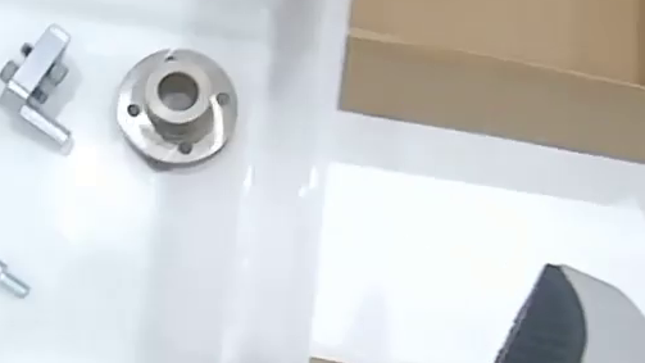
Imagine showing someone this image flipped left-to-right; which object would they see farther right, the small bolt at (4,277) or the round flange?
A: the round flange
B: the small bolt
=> B: the small bolt
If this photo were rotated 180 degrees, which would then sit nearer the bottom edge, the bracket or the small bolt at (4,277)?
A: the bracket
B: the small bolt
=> A: the bracket
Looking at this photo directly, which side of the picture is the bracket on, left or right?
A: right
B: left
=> B: left
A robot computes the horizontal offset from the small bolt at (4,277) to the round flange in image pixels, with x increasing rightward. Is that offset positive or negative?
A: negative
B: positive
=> B: positive
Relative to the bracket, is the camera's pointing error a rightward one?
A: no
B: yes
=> B: yes
